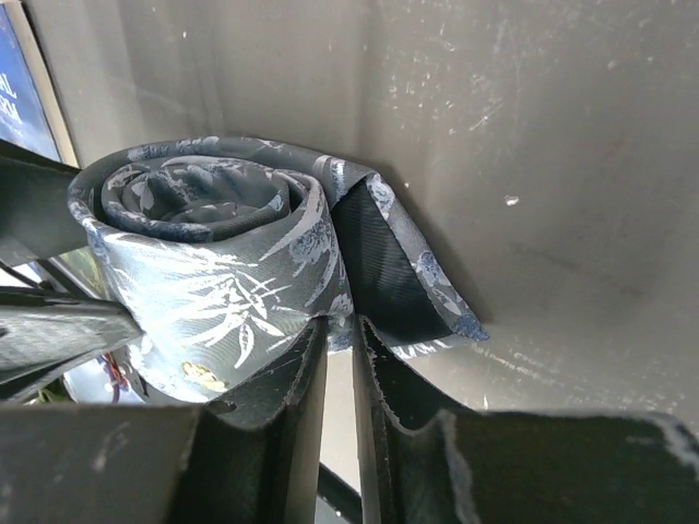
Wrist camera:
Question: What distance is the surface at <395, 400> from the camera at in centimeters? Leave out the unit.
Answer: 7.8

Question: Distance from the surface at <34, 420> to the surface at <564, 105> in centimeters? Leave out the unit.
Answer: 10.0

Question: For the surface at <564, 105> and the surface at <460, 486>, which is farther from the camera?
Answer: surface at <564, 105>

Question: Estimate, in the real 3D scene, the distance from the surface at <638, 198> to the surface at <295, 50>. Report lengths in centimeters. Leave out the unit.
Answer: 9.8

